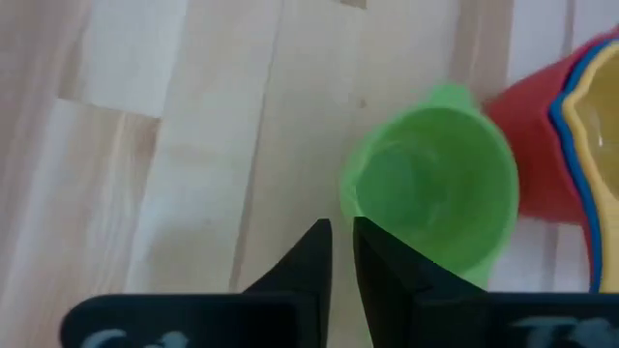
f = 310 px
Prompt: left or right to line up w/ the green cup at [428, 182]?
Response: Right

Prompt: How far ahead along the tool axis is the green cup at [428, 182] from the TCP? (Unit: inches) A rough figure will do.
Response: 2 inches

